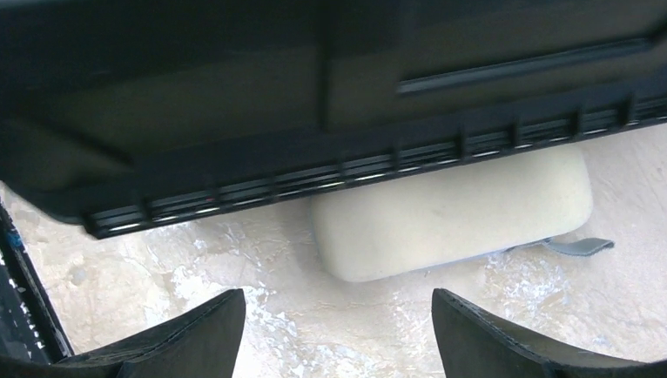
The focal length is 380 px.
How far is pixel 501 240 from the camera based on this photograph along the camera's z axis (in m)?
0.227

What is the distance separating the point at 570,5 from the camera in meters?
0.115

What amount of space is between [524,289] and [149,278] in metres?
0.267

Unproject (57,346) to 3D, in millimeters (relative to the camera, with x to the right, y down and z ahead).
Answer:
(-188, 107, 258)

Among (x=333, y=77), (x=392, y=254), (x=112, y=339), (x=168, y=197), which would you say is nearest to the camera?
(x=333, y=77)

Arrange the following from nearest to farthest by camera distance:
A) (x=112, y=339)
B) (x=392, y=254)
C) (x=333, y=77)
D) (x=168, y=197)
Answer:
(x=333, y=77) → (x=168, y=197) → (x=392, y=254) → (x=112, y=339)

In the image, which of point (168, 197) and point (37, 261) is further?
point (37, 261)

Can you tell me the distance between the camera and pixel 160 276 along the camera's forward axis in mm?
267

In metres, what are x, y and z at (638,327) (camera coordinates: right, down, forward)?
(0.221, 0.101, 0.264)

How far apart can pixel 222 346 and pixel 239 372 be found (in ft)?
0.539

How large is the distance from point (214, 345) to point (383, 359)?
0.181 meters

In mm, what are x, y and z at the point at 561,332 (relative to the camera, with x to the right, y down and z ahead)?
(164, 103, 263)

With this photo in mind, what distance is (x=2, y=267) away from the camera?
26.4cm

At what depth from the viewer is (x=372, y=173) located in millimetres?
178

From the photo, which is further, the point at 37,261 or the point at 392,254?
the point at 37,261

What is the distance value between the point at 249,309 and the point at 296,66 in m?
0.196

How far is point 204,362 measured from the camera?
101 mm

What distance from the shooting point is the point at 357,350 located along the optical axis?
260mm

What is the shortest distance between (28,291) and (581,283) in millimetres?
392

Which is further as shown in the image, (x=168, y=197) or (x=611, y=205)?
(x=611, y=205)

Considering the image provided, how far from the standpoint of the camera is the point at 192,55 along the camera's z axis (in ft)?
0.347

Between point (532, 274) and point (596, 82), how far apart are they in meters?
0.161

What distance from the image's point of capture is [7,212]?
0.272m
